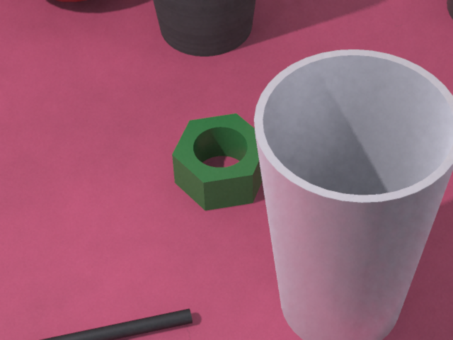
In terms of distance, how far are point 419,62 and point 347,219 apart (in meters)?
0.212

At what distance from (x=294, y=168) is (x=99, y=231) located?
0.108m

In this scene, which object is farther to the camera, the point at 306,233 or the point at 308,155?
the point at 308,155

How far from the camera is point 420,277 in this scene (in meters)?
0.467

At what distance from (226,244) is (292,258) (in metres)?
0.084

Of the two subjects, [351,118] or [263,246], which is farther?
[263,246]

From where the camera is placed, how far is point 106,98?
0.541 meters

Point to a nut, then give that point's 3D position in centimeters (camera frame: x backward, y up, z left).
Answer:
(214,144), at (-50.7, 1.2, 0.5)

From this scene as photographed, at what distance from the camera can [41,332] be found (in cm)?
45.3

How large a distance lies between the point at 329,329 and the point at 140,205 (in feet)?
0.377

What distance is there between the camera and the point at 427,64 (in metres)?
0.552

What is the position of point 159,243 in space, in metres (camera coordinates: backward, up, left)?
(-0.482, -0.033, 0.030)

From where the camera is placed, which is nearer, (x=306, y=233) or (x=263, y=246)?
(x=306, y=233)

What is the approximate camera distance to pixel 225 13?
0.535m

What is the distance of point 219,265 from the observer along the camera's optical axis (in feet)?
1.553

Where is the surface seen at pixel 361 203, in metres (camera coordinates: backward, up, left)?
(-0.352, -0.011, -0.044)

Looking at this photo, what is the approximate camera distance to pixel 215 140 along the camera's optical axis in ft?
1.659

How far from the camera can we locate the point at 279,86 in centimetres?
38.9
